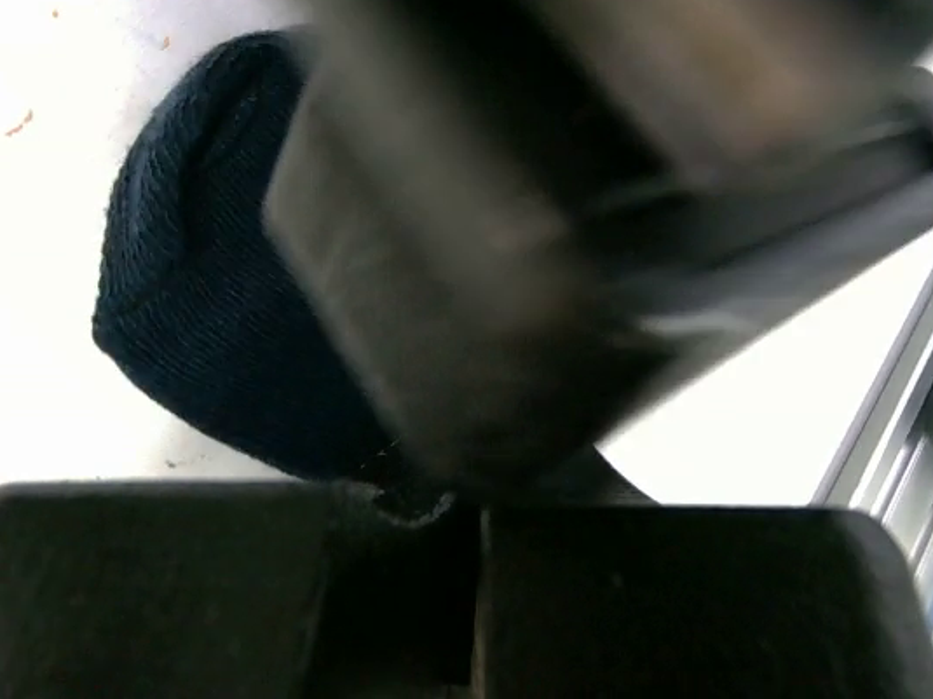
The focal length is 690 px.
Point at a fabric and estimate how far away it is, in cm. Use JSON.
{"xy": [204, 319], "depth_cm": 11.6}
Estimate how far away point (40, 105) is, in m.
0.12
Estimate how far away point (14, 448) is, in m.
0.12
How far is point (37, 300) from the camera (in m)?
0.12
